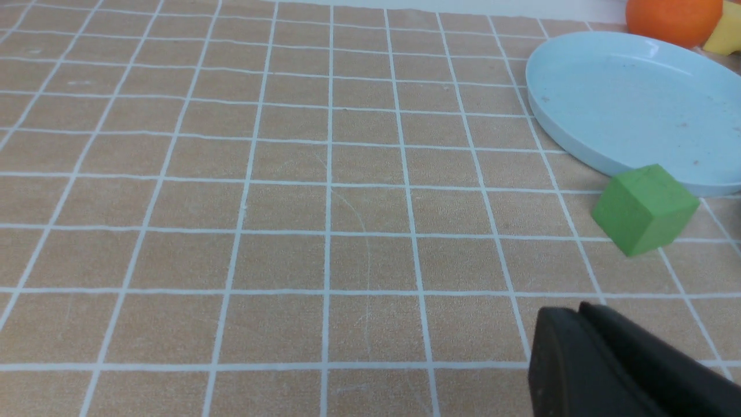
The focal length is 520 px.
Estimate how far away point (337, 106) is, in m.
0.361
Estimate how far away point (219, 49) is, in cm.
40.2
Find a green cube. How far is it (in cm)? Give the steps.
Location: (643, 209)
Edge pixels: (613, 242), (672, 176)
Size in pixels = √((672 − 613)² + (242 − 176)²) = 89 px
Physical size ≈ 4.6 cm
Distance = focal length × physical size / size in pixels = 520 × 4.6 / 89 = 26.9 cm
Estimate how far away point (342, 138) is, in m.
0.337
